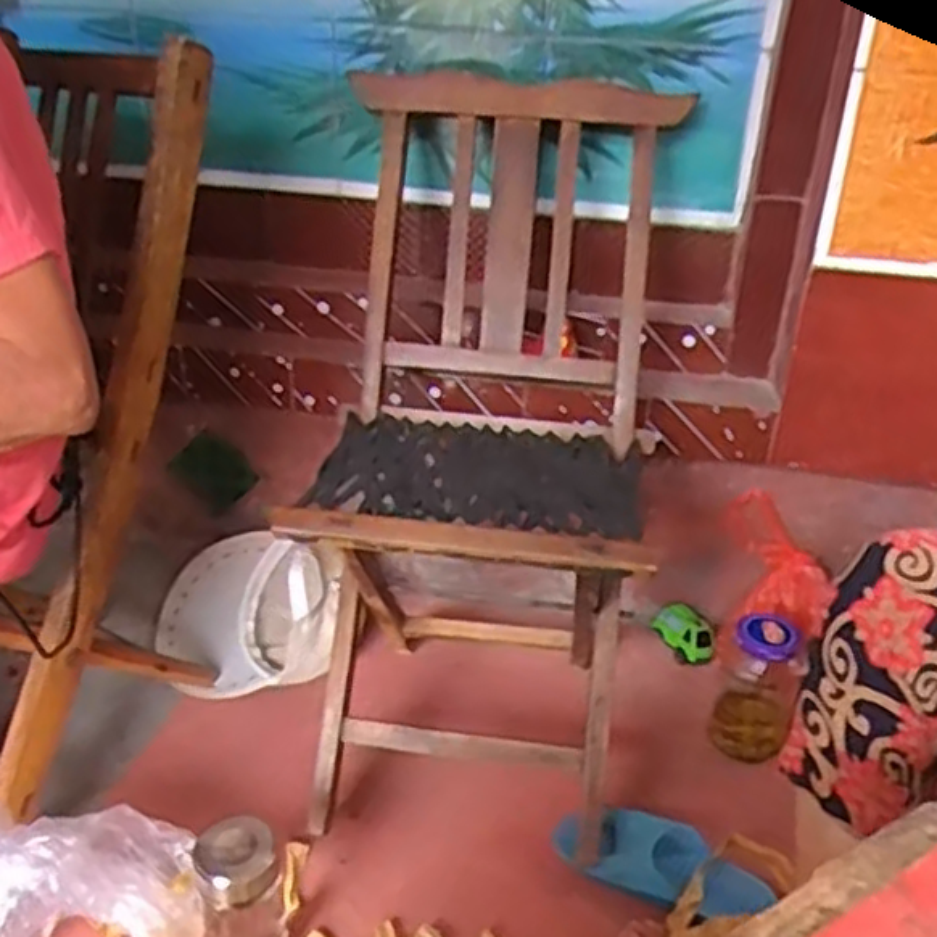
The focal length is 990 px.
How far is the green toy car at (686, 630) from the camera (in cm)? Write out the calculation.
Endpoints: (663, 605), (710, 661)
Actual span: about 10.1 cm
Apparent span = sqrt((710 - 663)^2 + (661 - 605)^2) = 73 px
Depth = focal length * actual span / apparent span = 990 * 10.1 / 73 = 137.0 cm
